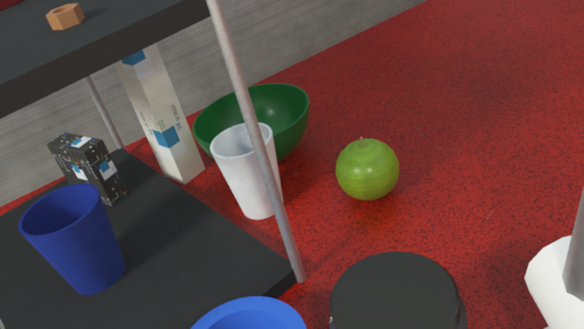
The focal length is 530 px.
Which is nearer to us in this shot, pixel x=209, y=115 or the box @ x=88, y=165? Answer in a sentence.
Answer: Of pixel x=209, y=115 and the box @ x=88, y=165, the shallower in depth is the box @ x=88, y=165.
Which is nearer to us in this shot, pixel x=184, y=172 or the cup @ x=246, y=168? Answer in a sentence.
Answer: Of pixel x=184, y=172 and the cup @ x=246, y=168, the shallower in depth is the cup @ x=246, y=168.
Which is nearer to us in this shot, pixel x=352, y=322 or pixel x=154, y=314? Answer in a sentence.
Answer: Of pixel x=352, y=322 and pixel x=154, y=314, the shallower in depth is pixel x=352, y=322.
